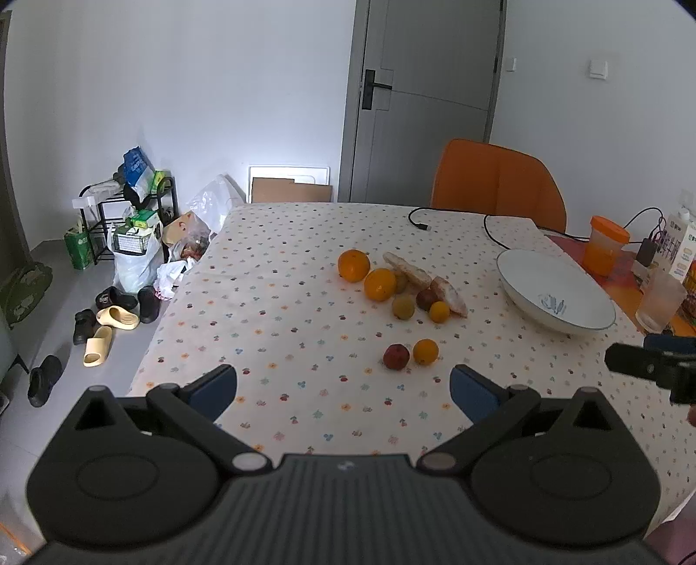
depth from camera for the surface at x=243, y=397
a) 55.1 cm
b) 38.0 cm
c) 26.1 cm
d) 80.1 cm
c) 26.1 cm
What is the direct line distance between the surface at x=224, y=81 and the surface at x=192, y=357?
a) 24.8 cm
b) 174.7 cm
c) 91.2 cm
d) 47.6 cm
b) 174.7 cm
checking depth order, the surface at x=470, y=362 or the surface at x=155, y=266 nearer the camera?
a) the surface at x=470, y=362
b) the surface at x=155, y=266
a) the surface at x=470, y=362
